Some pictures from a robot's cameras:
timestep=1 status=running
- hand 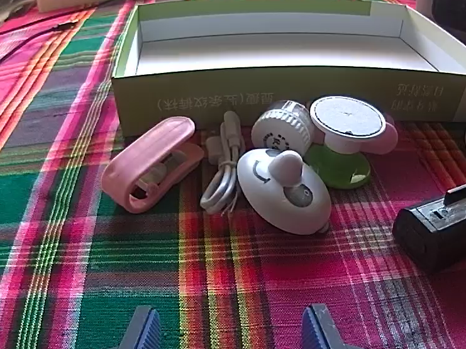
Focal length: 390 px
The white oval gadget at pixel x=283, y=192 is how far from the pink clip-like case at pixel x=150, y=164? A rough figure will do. 5cm
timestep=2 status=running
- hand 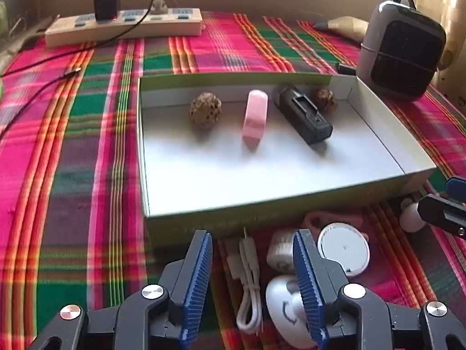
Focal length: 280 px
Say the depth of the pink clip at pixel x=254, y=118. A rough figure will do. 23cm
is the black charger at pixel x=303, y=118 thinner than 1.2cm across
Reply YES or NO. NO
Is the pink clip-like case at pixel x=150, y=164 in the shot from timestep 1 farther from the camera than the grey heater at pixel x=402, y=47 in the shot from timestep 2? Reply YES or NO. NO
